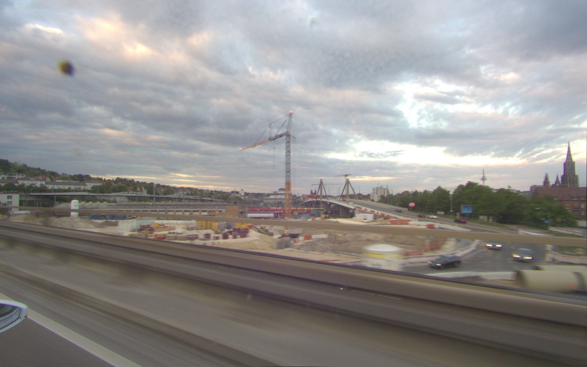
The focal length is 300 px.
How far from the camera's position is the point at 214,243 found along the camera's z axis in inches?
2402

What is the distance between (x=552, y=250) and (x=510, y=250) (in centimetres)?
637

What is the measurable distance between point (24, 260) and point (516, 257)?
58332 millimetres

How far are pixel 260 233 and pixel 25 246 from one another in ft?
240

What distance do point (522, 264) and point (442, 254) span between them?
11.1 m

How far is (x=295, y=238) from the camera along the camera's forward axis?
262ft

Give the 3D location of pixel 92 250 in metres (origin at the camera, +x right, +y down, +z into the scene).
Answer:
(-3.21, 0.94, 4.77)

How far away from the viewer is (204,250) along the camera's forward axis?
192ft

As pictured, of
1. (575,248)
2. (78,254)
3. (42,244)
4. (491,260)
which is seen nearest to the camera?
(78,254)

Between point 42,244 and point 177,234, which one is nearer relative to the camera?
point 42,244

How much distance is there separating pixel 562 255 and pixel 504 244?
14.6 metres

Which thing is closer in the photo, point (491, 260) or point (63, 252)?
point (63, 252)

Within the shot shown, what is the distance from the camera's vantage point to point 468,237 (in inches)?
2712

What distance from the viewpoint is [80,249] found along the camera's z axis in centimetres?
497

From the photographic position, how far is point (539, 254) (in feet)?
163

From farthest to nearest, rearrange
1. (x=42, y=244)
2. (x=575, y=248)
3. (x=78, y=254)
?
1. (x=575, y=248)
2. (x=42, y=244)
3. (x=78, y=254)

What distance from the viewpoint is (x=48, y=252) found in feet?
20.2

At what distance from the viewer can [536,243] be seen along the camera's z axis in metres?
59.2

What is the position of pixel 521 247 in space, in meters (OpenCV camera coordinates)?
(41.58, 10.31, 54.76)

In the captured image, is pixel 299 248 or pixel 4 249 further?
pixel 299 248

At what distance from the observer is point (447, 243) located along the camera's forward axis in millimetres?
62178

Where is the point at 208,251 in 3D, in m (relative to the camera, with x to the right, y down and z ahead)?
(-16.42, 11.49, 57.82)

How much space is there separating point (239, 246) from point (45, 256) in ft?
187
